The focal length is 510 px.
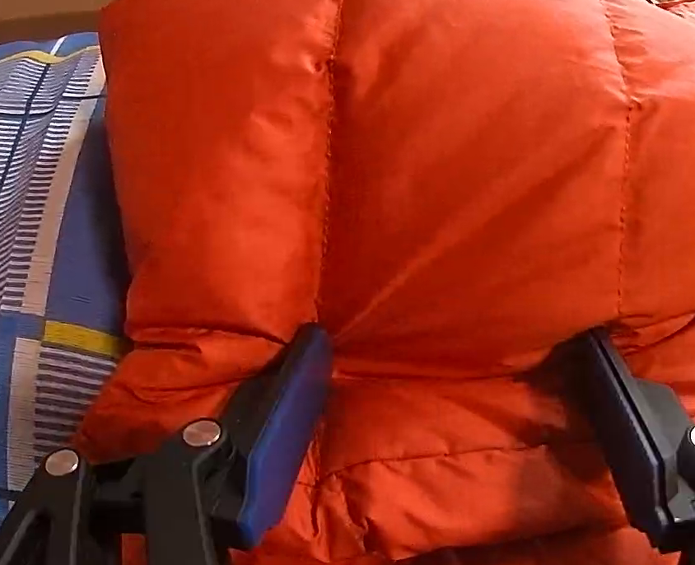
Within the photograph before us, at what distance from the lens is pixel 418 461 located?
0.10 m

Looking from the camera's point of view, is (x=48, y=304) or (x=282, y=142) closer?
(x=282, y=142)

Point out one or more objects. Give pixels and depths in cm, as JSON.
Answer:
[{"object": "coat", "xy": [451, 125], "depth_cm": 9.6}]

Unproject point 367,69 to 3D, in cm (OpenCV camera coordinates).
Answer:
(0.3, -4.4, 9.9)

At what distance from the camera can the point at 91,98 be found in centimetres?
19.6

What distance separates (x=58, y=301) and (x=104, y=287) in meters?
0.02

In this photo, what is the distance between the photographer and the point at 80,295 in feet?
0.48

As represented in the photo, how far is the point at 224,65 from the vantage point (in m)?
0.10

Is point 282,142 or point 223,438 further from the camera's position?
point 282,142

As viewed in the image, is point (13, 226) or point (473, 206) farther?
point (13, 226)

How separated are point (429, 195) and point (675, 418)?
0.07m

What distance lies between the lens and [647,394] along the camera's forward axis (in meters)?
0.08

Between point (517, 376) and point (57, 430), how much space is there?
123 millimetres

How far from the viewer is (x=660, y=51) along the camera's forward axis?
3.68 inches

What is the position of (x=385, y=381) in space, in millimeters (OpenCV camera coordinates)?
(8, 23, 117)

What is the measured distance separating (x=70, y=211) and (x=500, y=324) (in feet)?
0.49

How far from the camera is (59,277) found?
0.482 feet

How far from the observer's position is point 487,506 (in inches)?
3.81
